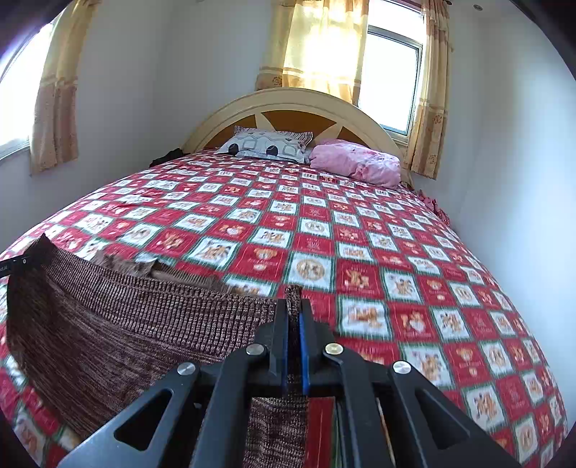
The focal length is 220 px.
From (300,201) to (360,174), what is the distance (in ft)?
2.119

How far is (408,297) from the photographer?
14.79 inches

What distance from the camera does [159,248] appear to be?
0.385m

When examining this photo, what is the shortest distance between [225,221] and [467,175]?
203.6 cm

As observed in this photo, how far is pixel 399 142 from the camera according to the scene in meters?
1.459

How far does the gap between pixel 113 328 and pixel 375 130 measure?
1726 millimetres

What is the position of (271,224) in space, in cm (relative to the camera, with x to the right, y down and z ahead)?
(-4.7, -5.5, 54.3)

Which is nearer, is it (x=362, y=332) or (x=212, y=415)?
(x=212, y=415)

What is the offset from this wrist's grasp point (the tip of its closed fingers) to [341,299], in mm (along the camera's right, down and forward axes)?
(82, 49, 221)

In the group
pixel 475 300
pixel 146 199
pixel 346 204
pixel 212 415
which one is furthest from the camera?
pixel 346 204

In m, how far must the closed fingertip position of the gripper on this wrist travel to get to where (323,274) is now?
0.275

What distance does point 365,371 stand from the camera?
64mm

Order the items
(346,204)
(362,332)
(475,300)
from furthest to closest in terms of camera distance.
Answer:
1. (346,204)
2. (475,300)
3. (362,332)

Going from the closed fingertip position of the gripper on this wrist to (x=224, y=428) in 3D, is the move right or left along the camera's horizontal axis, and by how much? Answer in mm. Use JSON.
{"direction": "left", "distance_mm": 18}

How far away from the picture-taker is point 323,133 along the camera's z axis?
1.464m

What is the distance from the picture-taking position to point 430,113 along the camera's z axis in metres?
1.195

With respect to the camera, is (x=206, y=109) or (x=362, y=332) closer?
(x=362, y=332)

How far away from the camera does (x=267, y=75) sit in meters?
1.296

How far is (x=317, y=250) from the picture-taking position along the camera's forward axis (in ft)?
1.540

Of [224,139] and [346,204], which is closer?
[346,204]

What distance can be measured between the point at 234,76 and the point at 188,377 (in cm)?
194.4

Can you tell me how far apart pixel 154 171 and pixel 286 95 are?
1081 mm

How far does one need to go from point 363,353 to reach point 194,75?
212.1 cm

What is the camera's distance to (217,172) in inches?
36.11

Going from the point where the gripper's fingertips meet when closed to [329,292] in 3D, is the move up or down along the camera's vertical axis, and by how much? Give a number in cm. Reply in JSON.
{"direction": "down", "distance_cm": 3.9}

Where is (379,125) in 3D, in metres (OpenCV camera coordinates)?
(0.647, -0.891, 1.349)

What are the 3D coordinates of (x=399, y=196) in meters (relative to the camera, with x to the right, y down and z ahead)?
(0.577, -0.273, 1.060)
